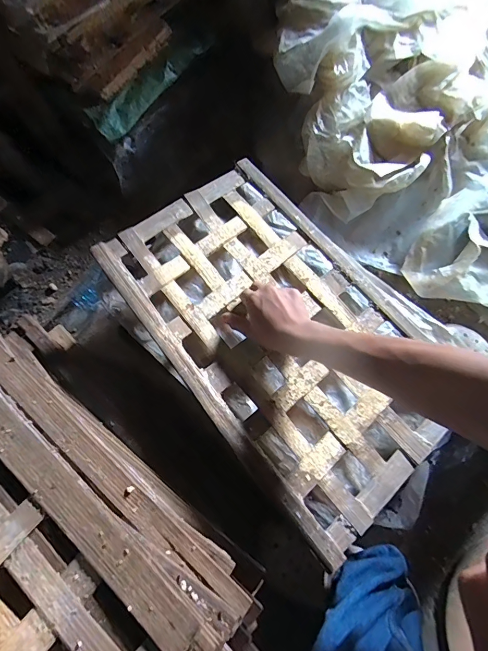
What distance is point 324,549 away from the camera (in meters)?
0.436

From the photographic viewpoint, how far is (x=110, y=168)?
31.39 inches

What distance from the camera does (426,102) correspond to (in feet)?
2.495

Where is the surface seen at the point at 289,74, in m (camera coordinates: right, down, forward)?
(0.086, -0.472, 0.699)

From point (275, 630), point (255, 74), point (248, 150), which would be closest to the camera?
point (275, 630)

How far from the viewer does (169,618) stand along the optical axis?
0.290 m

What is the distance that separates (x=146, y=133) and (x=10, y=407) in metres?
0.675

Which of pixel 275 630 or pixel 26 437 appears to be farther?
pixel 275 630

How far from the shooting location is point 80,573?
1.011 ft

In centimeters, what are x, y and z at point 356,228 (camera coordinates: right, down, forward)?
(24.9, -21.5, 82.6)

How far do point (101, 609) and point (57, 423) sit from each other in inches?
6.85

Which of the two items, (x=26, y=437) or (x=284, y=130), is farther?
(x=284, y=130)

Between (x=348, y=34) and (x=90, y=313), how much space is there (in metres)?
0.725

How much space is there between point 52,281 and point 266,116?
60.2cm

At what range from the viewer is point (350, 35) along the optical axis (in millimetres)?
681

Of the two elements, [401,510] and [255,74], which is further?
[255,74]

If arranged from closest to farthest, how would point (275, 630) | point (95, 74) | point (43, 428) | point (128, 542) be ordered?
point (128, 542)
point (43, 428)
point (275, 630)
point (95, 74)

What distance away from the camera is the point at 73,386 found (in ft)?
2.101

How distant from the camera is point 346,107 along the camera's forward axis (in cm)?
75.0

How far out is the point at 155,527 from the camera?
35.3 cm

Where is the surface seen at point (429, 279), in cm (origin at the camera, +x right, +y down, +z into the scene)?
(36.5, -9.0, 73.3)

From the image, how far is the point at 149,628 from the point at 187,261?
451mm

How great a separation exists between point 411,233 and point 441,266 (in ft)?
0.359
